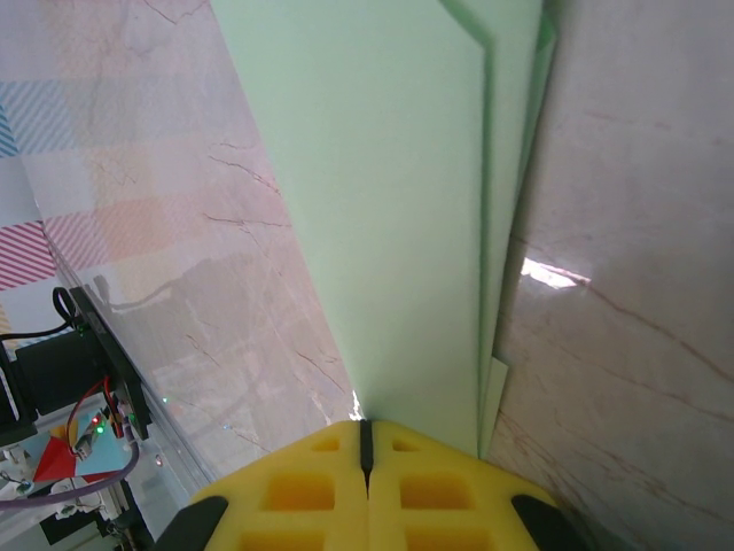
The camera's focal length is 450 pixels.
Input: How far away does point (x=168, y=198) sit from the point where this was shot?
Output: 154 mm
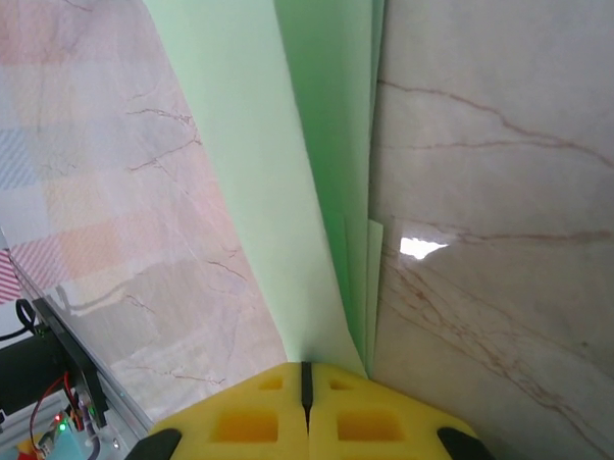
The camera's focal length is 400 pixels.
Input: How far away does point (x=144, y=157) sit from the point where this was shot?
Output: 128 mm
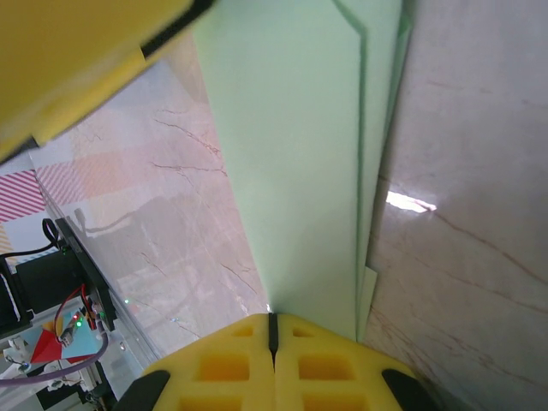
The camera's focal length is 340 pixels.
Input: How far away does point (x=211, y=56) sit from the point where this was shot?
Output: 80 mm
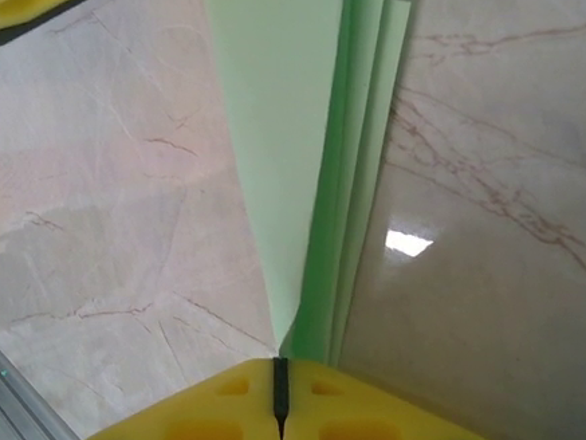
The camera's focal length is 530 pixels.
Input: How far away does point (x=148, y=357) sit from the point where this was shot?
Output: 151 mm
